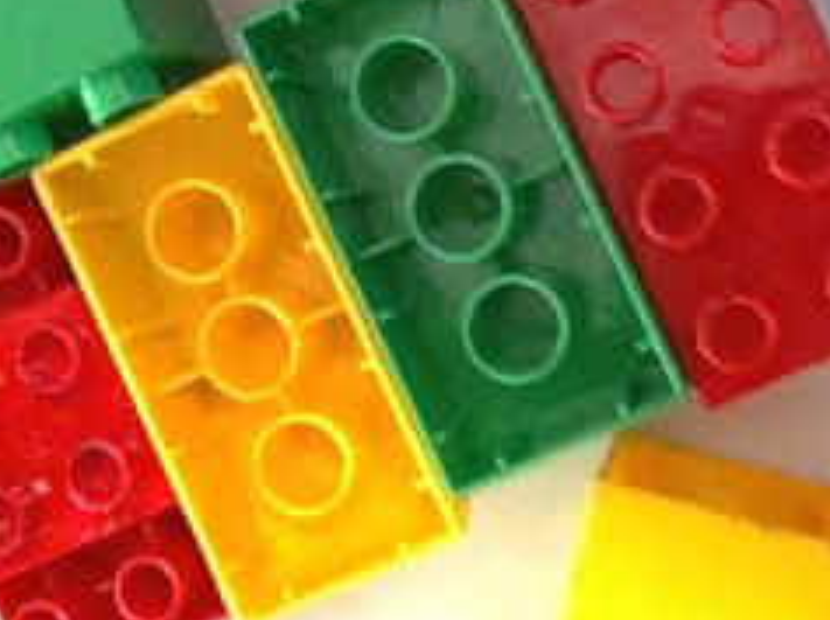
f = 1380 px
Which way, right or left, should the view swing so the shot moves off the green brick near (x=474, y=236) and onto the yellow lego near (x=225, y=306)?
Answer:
left
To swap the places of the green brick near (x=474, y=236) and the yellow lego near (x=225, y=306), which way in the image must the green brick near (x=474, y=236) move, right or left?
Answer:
left
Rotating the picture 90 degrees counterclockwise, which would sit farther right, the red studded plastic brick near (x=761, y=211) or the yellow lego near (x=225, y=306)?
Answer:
the yellow lego
